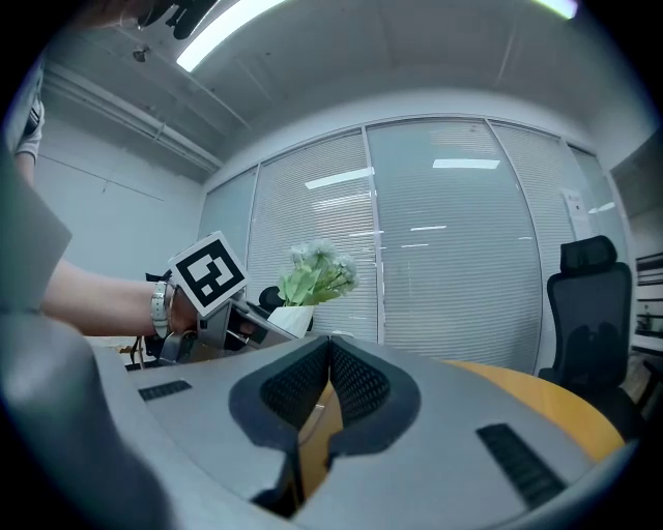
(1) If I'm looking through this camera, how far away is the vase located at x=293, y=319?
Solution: 8.3 in
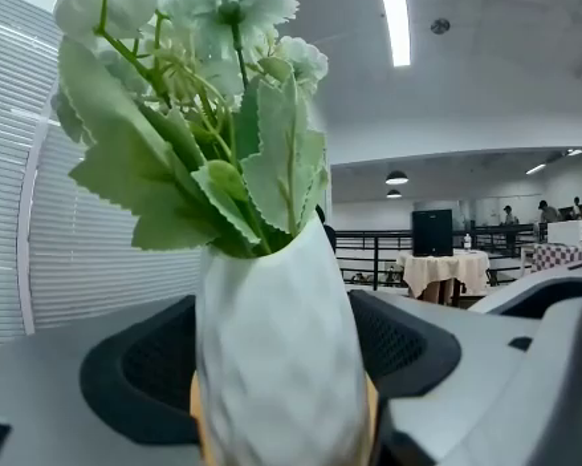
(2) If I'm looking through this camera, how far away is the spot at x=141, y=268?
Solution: 28.2 in
